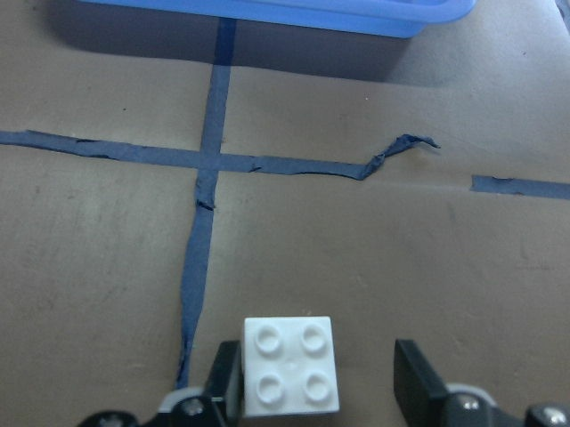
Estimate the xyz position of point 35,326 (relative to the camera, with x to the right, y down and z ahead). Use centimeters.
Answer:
(-9.8, 4.4, 15.8)

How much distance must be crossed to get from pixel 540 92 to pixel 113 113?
0.252 metres

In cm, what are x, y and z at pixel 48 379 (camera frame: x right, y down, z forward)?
(-8.8, 6.2, 15.0)

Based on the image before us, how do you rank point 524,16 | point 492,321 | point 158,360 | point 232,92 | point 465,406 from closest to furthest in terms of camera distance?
point 465,406 → point 158,360 → point 492,321 → point 232,92 → point 524,16

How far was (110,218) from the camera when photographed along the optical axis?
18.2 centimetres

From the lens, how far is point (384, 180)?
0.690 feet

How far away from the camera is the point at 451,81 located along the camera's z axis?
0.251m

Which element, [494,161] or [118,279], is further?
[494,161]

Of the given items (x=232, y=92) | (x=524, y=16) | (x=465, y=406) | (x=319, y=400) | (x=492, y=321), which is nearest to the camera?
(x=465, y=406)

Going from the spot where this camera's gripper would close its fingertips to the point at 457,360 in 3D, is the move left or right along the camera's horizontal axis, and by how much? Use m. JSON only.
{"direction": "right", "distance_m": 0.059}

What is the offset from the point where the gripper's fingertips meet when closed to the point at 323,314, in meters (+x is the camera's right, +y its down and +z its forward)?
(0.003, -0.016, 0.015)

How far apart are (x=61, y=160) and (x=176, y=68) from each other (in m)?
0.079

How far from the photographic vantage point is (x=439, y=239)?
198mm

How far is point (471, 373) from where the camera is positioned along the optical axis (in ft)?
0.558

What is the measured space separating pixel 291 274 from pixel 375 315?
1.57 inches

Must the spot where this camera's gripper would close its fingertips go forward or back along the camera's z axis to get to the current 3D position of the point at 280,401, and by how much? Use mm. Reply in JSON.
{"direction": "back", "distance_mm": 21}

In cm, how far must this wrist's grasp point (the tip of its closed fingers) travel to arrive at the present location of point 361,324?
2.7

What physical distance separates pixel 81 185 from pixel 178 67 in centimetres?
8.6

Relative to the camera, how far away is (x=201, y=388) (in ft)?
0.509

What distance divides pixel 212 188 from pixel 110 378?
9.0 centimetres

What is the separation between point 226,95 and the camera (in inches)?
8.76

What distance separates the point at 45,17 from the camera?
0.765 feet

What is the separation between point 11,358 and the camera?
0.152 meters

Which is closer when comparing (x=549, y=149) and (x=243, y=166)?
(x=243, y=166)

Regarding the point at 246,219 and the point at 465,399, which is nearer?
the point at 465,399

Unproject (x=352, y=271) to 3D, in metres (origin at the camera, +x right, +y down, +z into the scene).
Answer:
(0.028, 0.027, 0.185)

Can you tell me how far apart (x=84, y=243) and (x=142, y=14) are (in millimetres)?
147
